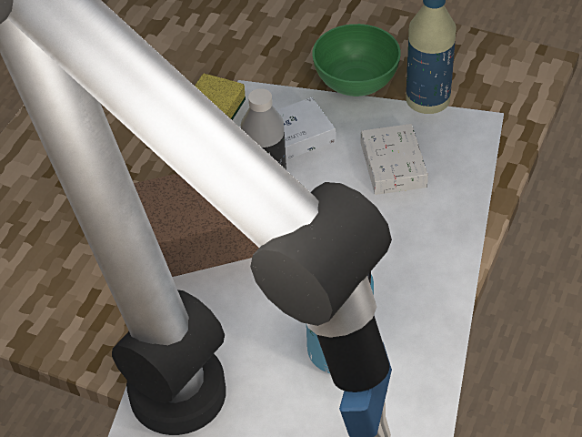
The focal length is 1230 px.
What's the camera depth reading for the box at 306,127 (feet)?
5.6 ft.
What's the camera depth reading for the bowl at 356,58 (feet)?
6.0 ft.
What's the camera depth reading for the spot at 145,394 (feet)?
4.6 ft.
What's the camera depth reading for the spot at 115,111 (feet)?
3.5 ft.
